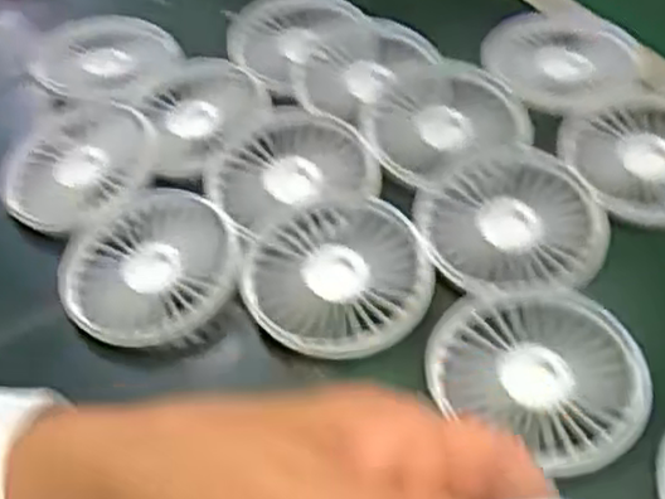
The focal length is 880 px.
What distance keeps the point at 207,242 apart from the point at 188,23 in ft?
0.763

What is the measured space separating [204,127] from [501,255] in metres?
0.192

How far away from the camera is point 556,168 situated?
439 mm

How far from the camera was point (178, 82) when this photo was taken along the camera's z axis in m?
0.533

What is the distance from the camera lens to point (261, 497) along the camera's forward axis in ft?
0.742

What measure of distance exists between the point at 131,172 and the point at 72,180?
1.31 inches

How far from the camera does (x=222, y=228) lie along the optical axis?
443 millimetres

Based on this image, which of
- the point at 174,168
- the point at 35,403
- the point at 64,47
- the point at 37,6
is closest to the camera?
the point at 35,403

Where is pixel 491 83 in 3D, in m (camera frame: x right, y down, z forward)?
(0.088, -0.091, 0.486)

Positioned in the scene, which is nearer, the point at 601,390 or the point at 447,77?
the point at 601,390

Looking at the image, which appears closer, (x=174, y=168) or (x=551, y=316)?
(x=551, y=316)

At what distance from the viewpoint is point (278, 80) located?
52.3cm

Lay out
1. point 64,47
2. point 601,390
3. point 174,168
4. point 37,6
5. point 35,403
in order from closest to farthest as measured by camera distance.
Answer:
point 35,403 → point 601,390 → point 174,168 → point 64,47 → point 37,6

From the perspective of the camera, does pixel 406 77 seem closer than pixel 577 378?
No

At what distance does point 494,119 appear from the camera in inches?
18.66

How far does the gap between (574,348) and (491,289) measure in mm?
46

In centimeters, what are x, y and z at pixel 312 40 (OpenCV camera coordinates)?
(-1.2, -12.8, 54.6)

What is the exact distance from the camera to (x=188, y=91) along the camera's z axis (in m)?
0.525

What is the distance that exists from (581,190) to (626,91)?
3.26 inches

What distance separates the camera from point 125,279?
432 mm

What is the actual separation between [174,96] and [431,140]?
15.6 centimetres

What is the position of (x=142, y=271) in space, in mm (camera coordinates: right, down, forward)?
(-93, 11, 433)

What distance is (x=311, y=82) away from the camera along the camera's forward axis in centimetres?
50.9
